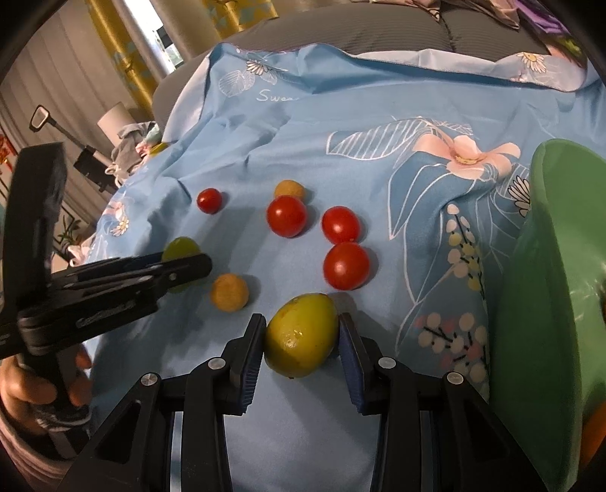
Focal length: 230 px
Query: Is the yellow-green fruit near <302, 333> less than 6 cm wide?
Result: yes
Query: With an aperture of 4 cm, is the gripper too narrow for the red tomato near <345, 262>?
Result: no
